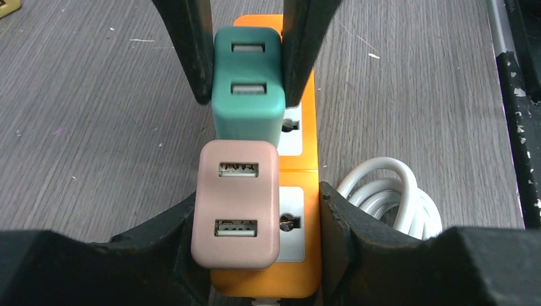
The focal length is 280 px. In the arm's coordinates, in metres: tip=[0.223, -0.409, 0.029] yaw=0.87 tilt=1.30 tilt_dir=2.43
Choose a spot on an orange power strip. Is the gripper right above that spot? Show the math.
Orange power strip: pixel (289, 280)
Going straight down, the gripper lands at: (265, 187)
Error right in the picture ≈ 0.010 m
Error up in the picture ≈ -0.046 m
Picture right, in the arm's axes = (cos(yaw), sin(yaw)) = (cos(0.87), sin(0.87)) = (0.645, 0.764)
Picture up, in the arm's axes = (-sin(yaw), cos(yaw)) = (-0.764, 0.645)
Move = error right · picture right + error up · picture up = 0.010 · (0.645, 0.764) + (-0.046) · (-0.764, 0.645) = (0.042, -0.022) m
New position = tip + move = (0.223, -0.409) + (0.042, -0.022) = (0.265, -0.431) m
Distance to move = √(0.042² + (-0.022)²) = 0.047 m
Lined up (within 0.02 m)? 0.047 ≥ 0.02, so no
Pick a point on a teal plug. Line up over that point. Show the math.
Teal plug: pixel (249, 95)
Going straight down, the gripper lands at: (265, 187)
Error right in the picture ≈ -0.007 m
Error up in the picture ≈ 0.011 m
Picture right, in the arm's axes = (cos(yaw), sin(yaw)) = (cos(0.87), sin(0.87)) = (0.645, 0.764)
Picture up, in the arm's axes = (-sin(yaw), cos(yaw)) = (-0.764, 0.645)
Move = error right · picture right + error up · picture up = -0.007 · (0.645, 0.764) + 0.011 · (-0.764, 0.645) = (-0.013, 0.002) m
New position = tip + move = (0.223, -0.409) + (-0.013, 0.002) = (0.210, -0.407) m
Distance to move = √((-0.013)² + 0.002²) = 0.013 m
Already lined up (within 0.02 m)? 0.013 < 0.02, so yes
